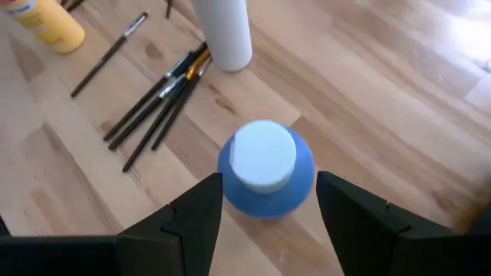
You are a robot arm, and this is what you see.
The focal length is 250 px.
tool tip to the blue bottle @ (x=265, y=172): 1.3cm
